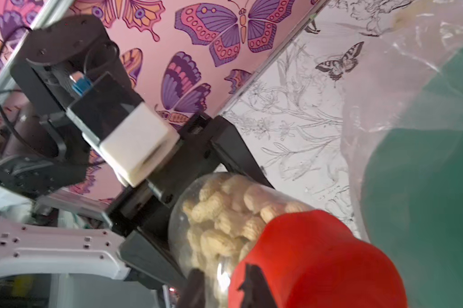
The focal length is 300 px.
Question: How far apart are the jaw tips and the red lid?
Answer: 3.3 centimetres

